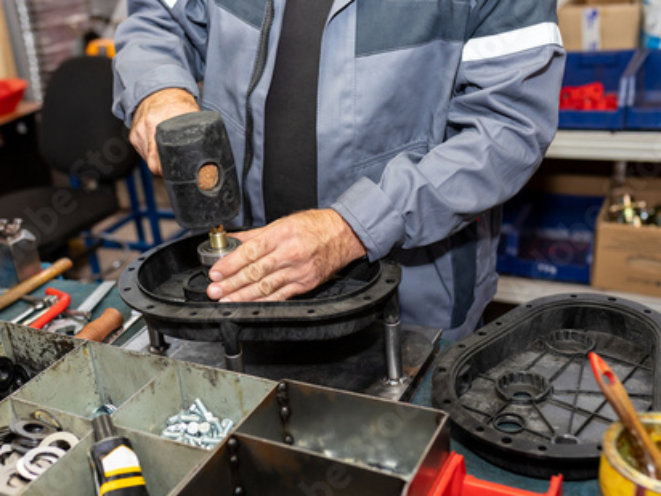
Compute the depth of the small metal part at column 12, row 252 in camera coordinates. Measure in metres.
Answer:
Looks like 1.91 m.
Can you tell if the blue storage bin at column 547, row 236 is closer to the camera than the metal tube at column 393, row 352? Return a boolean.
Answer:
false
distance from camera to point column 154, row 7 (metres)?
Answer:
Its depth is about 1.88 m.
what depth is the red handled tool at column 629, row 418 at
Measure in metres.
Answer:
About 1.13 m from the camera.
